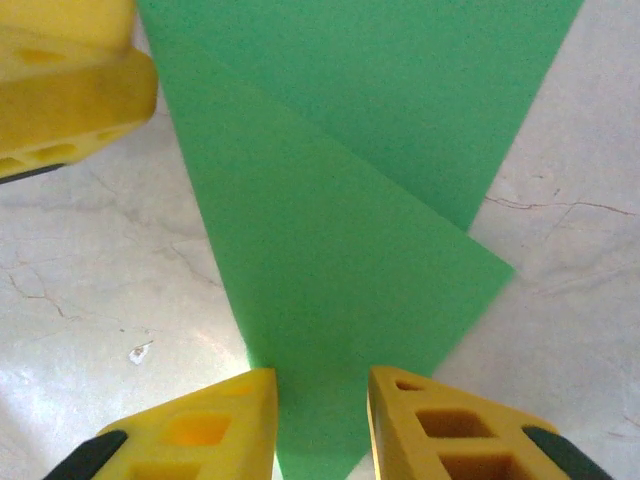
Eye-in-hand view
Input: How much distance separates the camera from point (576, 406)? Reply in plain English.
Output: The depth is 9.4cm.
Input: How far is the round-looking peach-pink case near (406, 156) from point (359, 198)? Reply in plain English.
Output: This image doesn't seem to have a round-looking peach-pink case in it.
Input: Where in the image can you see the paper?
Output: (350, 250)
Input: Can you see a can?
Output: No.
